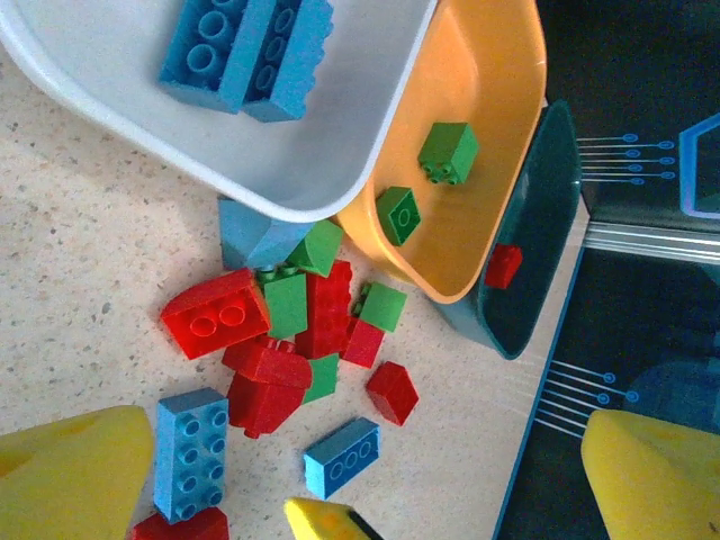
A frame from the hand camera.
Query: When packing items in order from the camera's right side to its left side, would the gripper be packed after the light blue brick at (191, 432)?
Result: no
Query: Nudging the light blue brick at (191, 432) sideways with fingers on its left side in the camera's view: away from the gripper or toward the gripper?
Result: toward the gripper
Query: Dragging the white tray at (93, 53) to the left in the image: toward the centre or away from the centre?
Result: away from the centre
Query: If the orange-yellow container at (478, 72) were pushed sideways toward the image's middle, would it go right or left?
Result: left
